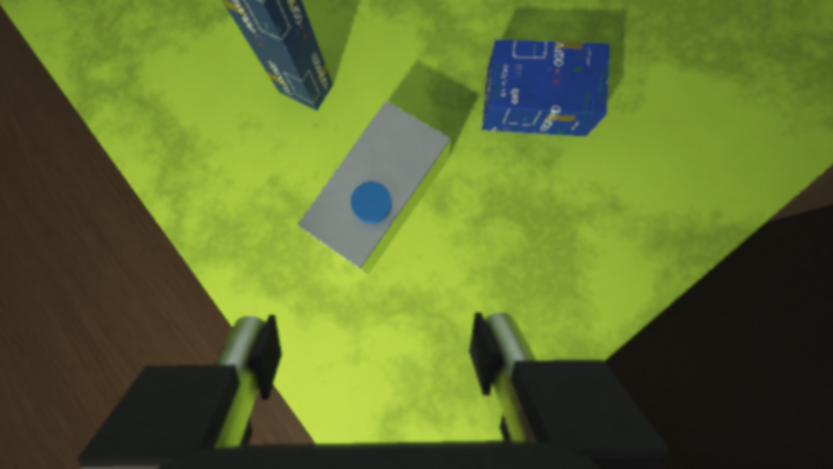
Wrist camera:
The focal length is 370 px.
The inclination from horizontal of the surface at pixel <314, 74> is 90 deg.
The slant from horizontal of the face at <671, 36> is 0 deg.
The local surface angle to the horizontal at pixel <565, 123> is 90 deg.
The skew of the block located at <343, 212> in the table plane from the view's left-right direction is 56 deg.
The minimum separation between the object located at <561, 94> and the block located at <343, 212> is 1.7 in.
